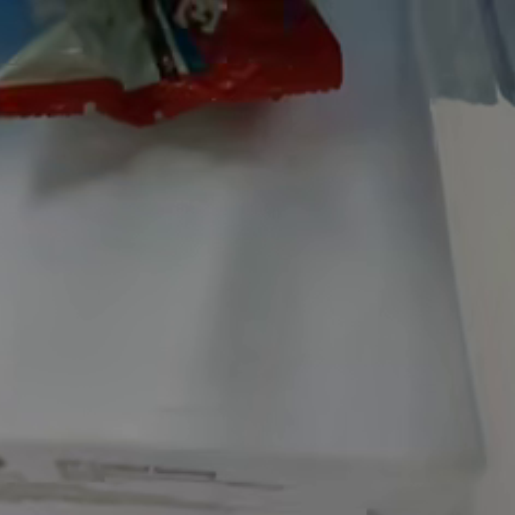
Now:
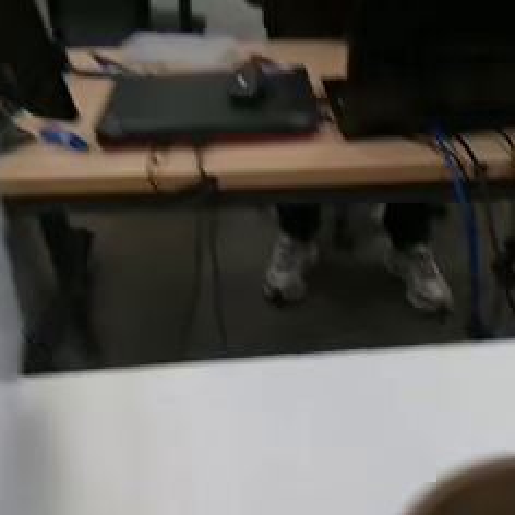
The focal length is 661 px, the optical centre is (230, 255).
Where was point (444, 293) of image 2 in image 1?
out of view
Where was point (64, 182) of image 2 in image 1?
out of view
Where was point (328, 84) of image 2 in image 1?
out of view
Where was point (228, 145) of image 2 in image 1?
out of view
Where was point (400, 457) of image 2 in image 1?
out of view
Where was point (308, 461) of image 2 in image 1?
out of view
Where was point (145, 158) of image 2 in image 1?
out of view
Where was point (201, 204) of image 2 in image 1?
out of view
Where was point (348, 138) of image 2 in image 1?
out of view
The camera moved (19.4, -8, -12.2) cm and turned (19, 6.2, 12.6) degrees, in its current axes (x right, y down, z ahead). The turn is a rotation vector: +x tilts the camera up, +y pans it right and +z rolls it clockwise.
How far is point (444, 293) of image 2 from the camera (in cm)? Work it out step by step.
Match in image 1: out of view, so can't triangulate
Estimated depth ~ 187.6 cm
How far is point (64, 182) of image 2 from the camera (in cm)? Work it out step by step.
Match in image 1: out of view, so can't triangulate
Estimated depth ~ 100.9 cm
